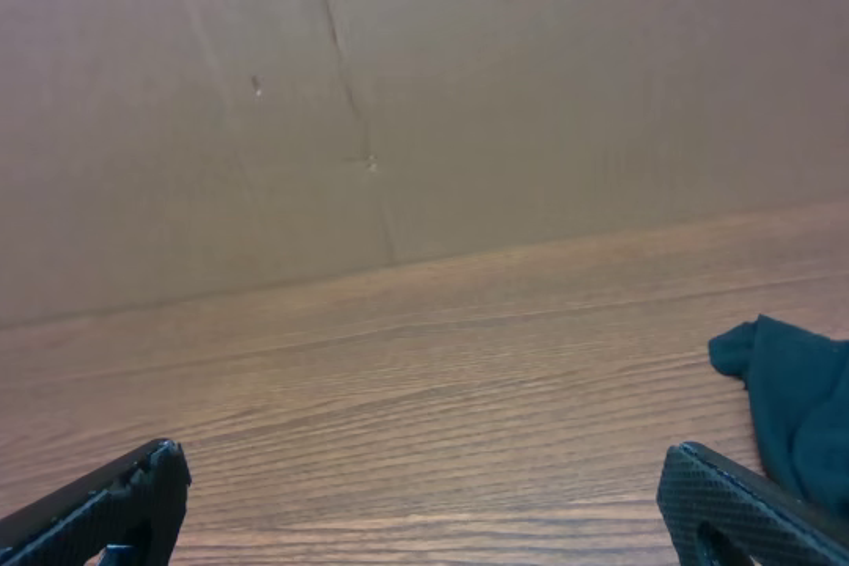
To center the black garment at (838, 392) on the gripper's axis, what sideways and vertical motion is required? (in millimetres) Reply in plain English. To line the gripper up with the black garment at (838, 392) in its own frame, it should move 229 mm right and 101 mm down.
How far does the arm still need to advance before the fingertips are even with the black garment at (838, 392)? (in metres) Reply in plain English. The remaining forward travel before the fingers are even with the black garment at (838, 392) is 0.158 m.
